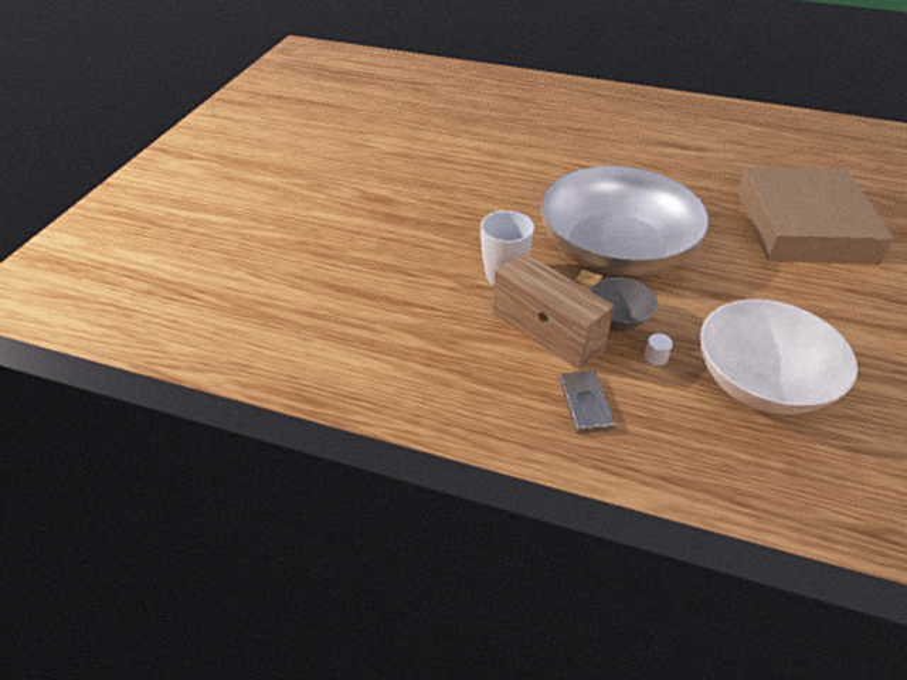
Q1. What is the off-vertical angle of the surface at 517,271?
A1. 90 degrees

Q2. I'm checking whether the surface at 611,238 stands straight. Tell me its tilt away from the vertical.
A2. 90 degrees

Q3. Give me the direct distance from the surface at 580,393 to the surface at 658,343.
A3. 12.8 cm

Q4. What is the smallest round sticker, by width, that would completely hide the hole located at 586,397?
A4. 2.3 cm

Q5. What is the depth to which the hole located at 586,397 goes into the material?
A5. 0.6 cm

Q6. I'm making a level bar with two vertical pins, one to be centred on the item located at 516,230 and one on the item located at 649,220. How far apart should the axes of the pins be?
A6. 20.1 cm

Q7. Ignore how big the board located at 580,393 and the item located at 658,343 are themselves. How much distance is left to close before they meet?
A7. 7.9 cm

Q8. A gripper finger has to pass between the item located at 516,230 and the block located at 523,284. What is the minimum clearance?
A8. 1.1 cm

